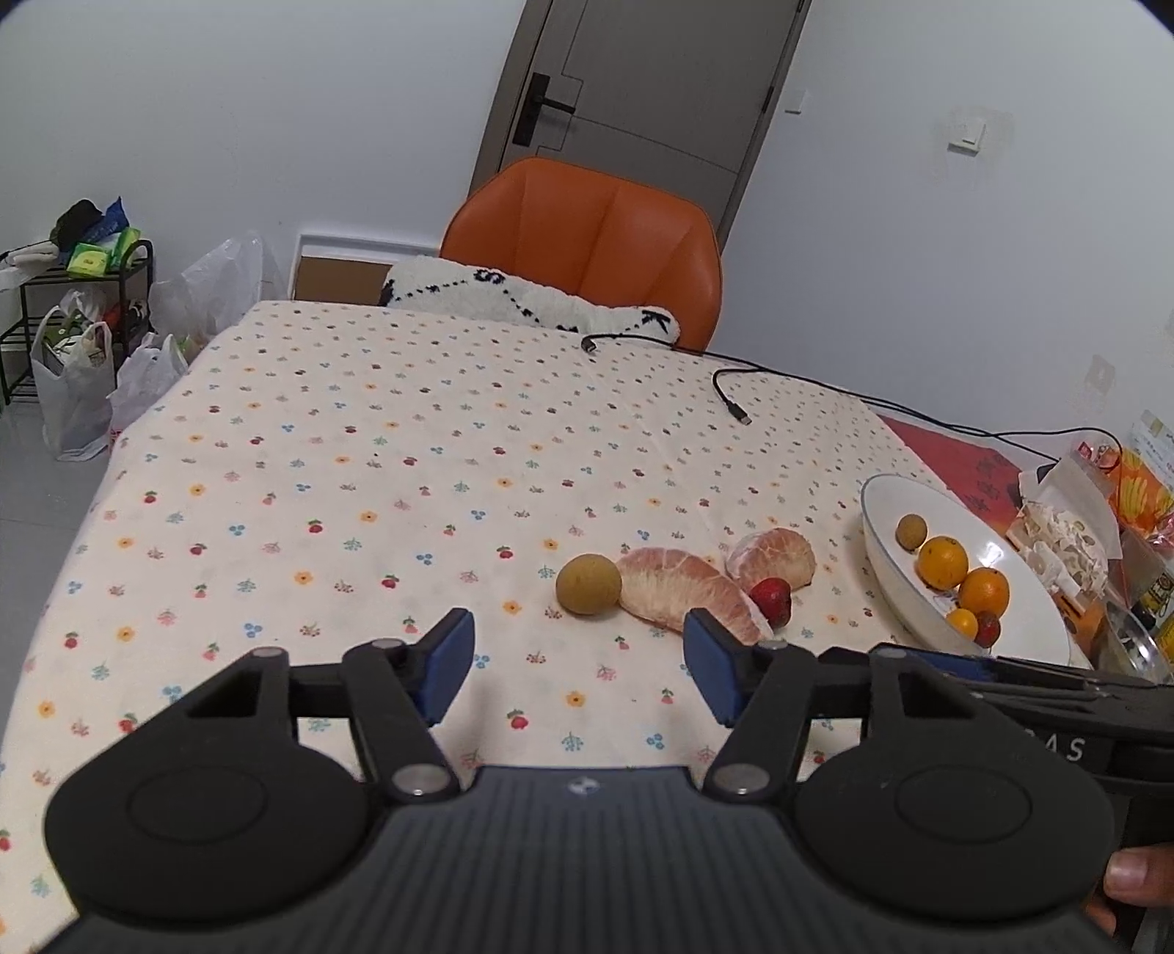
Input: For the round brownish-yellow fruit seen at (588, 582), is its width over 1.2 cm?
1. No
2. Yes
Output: 2. Yes
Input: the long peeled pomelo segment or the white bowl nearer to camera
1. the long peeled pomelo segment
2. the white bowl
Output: 1. the long peeled pomelo segment
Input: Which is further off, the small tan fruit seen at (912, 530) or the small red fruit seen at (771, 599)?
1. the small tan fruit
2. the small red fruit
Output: 1. the small tan fruit
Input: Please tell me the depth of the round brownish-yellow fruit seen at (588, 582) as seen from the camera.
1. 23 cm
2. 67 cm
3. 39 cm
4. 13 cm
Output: 1. 23 cm
